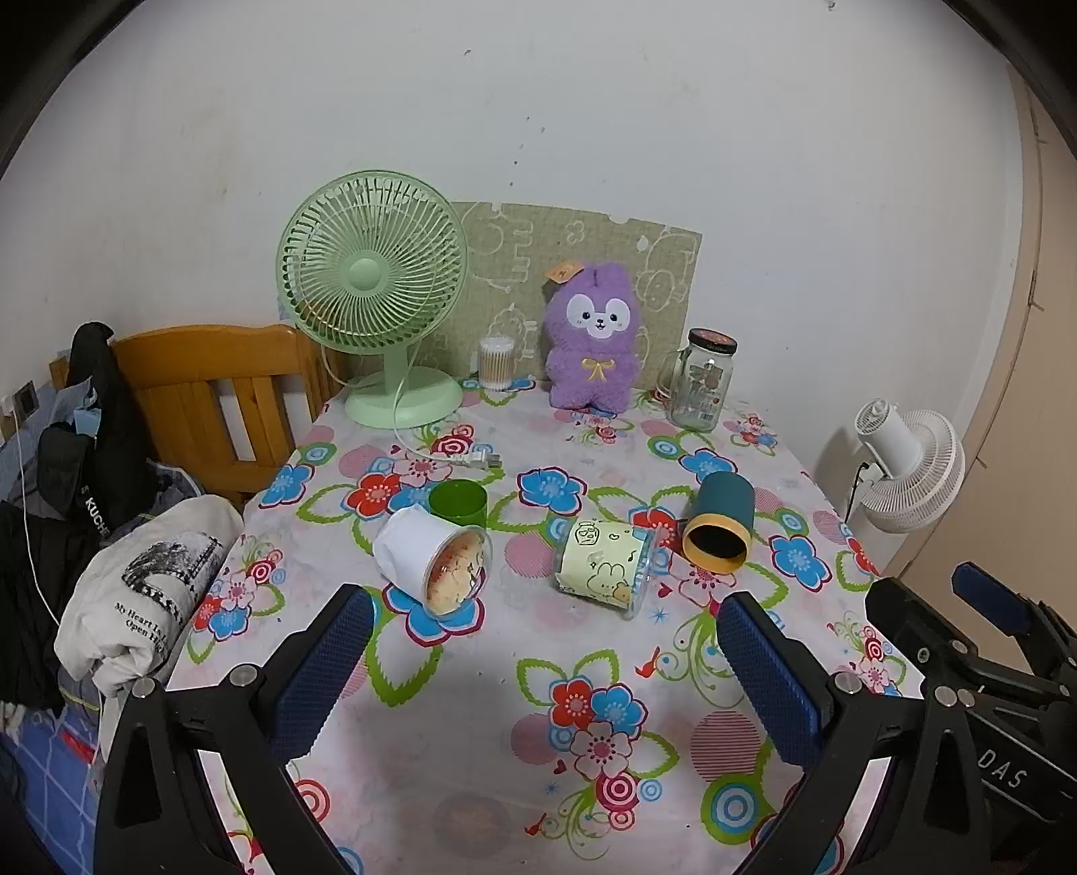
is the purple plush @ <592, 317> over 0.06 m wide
yes
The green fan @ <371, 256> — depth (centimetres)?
35.5
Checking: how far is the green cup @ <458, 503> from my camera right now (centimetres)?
36.1
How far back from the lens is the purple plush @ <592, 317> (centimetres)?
54.9
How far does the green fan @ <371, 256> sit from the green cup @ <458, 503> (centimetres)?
26.4
